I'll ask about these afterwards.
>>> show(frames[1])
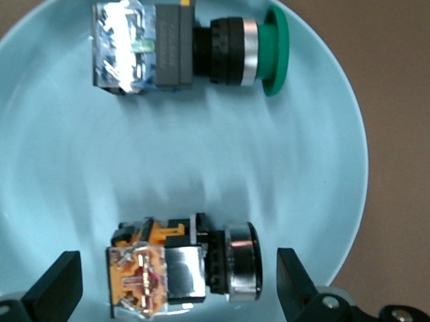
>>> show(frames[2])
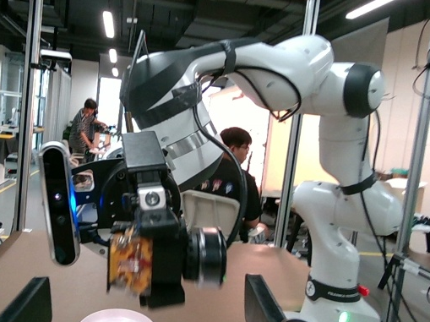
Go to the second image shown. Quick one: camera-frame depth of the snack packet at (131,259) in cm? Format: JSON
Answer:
{"answer_cm": 24.5}
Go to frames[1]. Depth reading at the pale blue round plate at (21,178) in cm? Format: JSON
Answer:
{"answer_cm": 15.9}
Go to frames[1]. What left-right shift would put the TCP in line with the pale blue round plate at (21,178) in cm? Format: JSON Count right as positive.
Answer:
{"right_cm": -7.8}
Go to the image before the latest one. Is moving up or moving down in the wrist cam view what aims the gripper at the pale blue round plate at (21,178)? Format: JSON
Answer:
{"answer": "up"}
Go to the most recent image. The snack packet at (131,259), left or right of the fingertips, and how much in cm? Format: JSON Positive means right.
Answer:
{"right_cm": -1.9}
